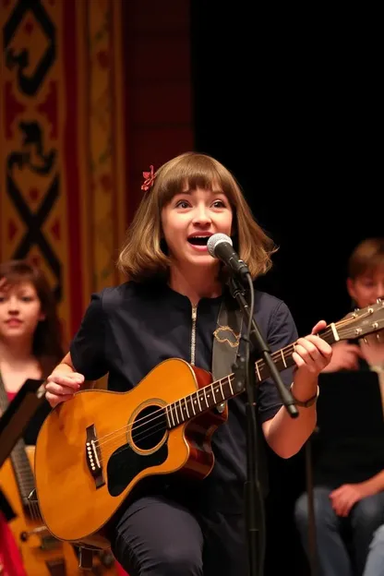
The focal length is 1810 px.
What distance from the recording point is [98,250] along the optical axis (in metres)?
9.90

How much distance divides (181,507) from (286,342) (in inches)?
26.2

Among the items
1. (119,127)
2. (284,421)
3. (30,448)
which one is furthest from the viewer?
(119,127)

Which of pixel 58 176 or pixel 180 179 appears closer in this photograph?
pixel 180 179

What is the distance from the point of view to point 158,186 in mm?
5812

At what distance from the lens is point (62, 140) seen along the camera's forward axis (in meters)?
9.98

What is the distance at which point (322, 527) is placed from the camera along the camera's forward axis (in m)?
7.36

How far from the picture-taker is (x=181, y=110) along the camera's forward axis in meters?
9.88

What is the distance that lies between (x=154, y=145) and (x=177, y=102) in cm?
26

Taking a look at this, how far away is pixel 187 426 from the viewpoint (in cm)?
501

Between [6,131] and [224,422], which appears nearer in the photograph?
[224,422]

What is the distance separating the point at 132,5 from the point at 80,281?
60.9 inches

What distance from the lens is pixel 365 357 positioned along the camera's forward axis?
7734 millimetres

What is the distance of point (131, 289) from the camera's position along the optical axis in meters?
5.78

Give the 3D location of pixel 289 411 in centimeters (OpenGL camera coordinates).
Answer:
(21, -27, -394)

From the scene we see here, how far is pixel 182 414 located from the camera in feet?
16.4

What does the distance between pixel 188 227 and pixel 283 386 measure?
1536mm

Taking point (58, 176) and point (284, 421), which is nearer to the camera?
point (284, 421)

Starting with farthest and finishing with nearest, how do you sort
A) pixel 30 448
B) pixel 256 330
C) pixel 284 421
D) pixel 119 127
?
1. pixel 119 127
2. pixel 30 448
3. pixel 284 421
4. pixel 256 330

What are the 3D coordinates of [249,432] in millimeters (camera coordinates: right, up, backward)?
(132, -330, -4125)

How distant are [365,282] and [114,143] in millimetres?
2276

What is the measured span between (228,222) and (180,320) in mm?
343

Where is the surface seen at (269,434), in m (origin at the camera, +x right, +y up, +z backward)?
(0.23, -0.43, -5.27)
